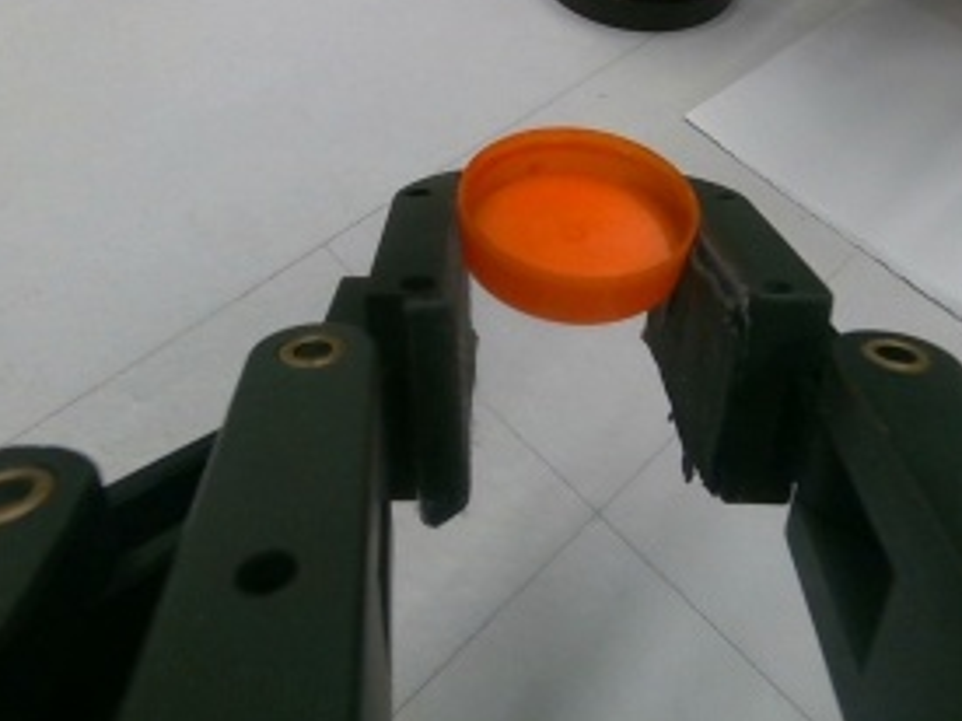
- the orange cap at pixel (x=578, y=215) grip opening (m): 0.032
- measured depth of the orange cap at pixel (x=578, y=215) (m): 0.107
